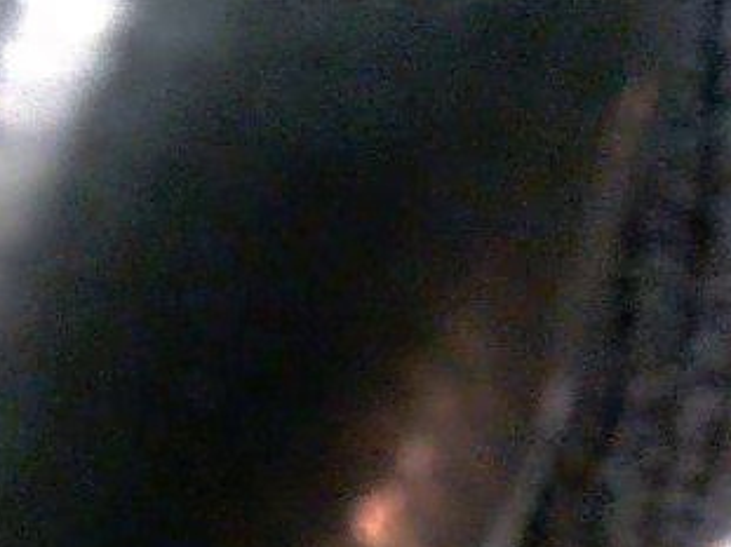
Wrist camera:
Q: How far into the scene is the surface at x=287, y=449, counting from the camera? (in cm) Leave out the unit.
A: 6.3
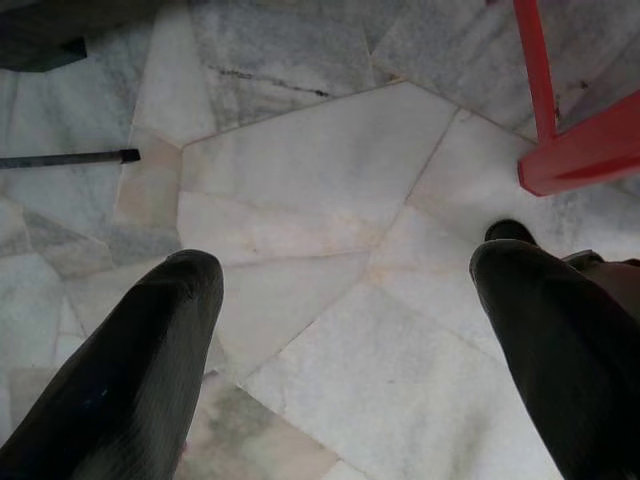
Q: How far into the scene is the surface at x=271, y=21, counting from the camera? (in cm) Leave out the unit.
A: 65.2
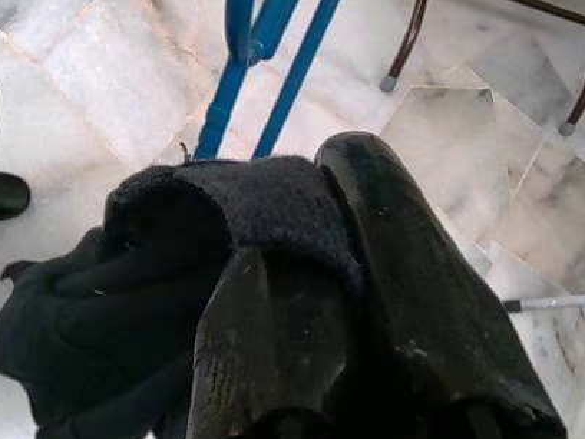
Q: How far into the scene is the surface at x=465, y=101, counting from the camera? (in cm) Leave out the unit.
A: 112.6
